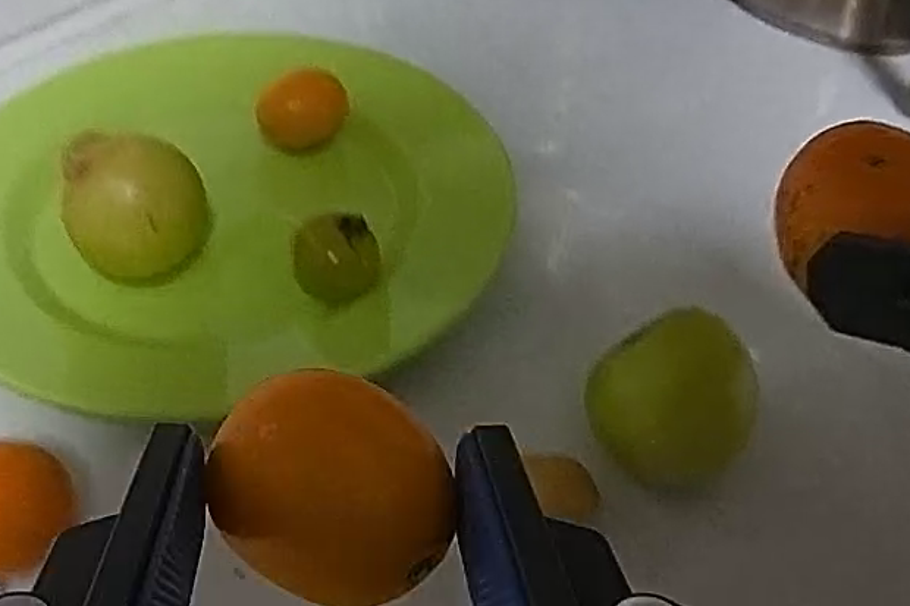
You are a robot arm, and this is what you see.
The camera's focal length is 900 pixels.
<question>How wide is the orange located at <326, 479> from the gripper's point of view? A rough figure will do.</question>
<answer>3 cm</answer>
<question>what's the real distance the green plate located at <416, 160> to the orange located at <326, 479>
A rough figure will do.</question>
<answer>25 cm</answer>
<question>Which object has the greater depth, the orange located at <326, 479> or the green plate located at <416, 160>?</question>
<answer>the green plate</answer>
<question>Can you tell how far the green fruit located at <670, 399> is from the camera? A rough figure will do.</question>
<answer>22 cm</answer>
